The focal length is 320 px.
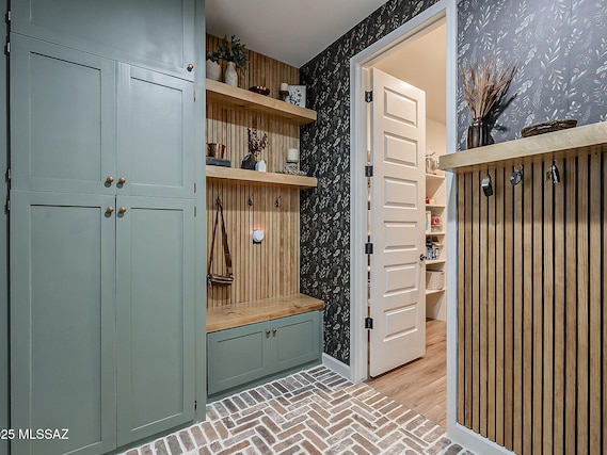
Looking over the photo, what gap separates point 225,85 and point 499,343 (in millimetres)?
2470

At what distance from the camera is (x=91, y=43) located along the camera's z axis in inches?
67.8

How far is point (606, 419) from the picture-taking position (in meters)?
1.28

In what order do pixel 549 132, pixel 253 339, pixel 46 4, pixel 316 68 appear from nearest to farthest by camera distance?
1. pixel 549 132
2. pixel 46 4
3. pixel 253 339
4. pixel 316 68

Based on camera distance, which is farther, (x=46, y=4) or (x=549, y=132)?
(x=46, y=4)

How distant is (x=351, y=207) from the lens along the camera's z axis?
2589mm

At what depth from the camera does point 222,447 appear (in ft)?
6.09

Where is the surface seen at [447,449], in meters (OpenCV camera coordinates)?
(0.82, 1.26, 1.79)

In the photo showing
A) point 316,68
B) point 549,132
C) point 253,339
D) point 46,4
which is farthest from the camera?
point 316,68

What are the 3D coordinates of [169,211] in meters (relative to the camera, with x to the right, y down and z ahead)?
(-0.80, -0.10, 1.95)

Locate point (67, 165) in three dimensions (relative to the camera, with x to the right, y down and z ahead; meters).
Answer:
(-1.18, -0.31, 1.67)

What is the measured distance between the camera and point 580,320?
1369mm

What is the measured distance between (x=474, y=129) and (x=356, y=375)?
1999 millimetres

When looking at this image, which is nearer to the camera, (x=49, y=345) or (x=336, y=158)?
(x=49, y=345)

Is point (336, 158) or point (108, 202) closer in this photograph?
point (108, 202)

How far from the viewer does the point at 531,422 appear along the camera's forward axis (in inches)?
60.3

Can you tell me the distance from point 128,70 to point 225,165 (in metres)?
0.88

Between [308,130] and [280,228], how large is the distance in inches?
39.0

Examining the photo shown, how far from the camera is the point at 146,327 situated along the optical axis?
6.20ft

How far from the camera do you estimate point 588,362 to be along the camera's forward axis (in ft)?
4.41

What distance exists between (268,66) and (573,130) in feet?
8.31

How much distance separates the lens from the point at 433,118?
176 inches

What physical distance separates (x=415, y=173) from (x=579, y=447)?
2.15 meters
